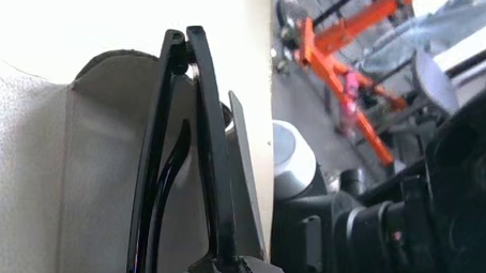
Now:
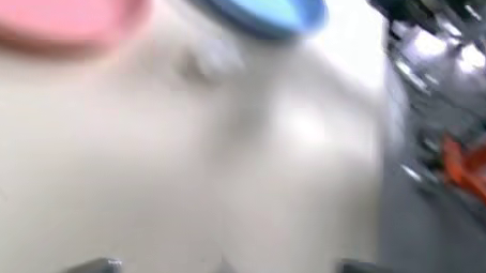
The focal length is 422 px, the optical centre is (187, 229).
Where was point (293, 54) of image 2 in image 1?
out of view
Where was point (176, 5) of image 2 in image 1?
out of view
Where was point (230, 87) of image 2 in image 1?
out of view
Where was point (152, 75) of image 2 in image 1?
out of view
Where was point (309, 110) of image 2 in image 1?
out of view
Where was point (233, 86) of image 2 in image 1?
out of view
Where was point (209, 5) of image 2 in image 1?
out of view
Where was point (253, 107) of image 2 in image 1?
out of view
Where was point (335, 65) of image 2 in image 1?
out of view
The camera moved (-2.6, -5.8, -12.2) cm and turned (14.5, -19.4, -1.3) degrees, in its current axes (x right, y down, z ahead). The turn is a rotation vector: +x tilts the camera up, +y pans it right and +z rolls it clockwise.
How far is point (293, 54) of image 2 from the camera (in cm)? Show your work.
In image 1: out of view, so can't triangulate
Depth ≈ 45.8 cm
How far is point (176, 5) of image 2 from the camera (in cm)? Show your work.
In image 1: out of view, so can't triangulate
Depth ≈ 40.8 cm
